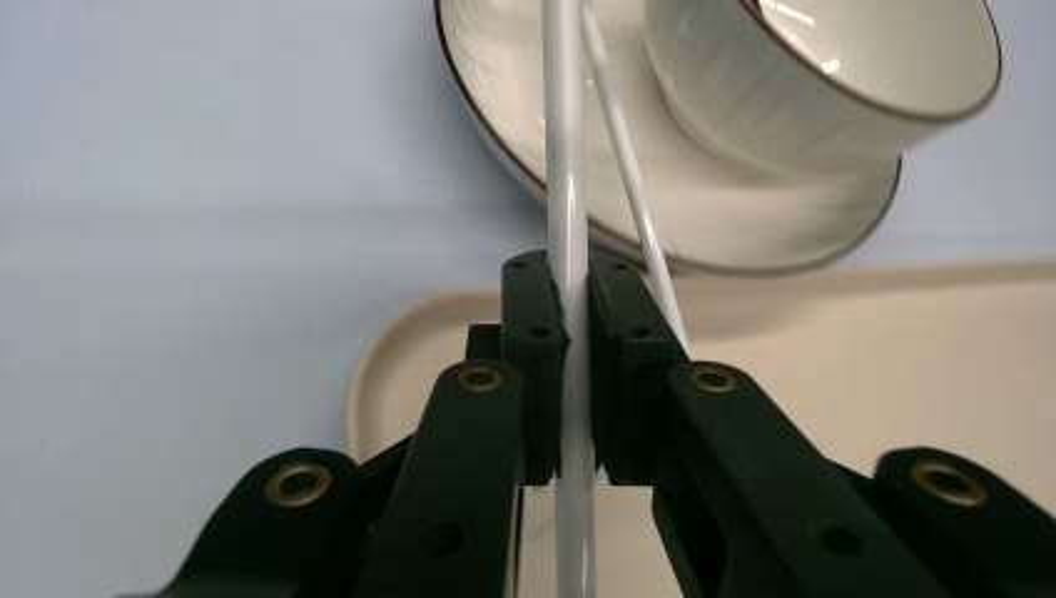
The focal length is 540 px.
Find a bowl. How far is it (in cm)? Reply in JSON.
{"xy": [808, 85], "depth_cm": 14.0}
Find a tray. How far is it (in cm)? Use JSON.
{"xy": [875, 350], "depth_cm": 20.1}
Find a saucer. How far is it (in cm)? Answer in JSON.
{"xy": [750, 230], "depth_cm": 19.7}
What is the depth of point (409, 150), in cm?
18.2
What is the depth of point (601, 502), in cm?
15.2
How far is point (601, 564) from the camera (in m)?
0.146
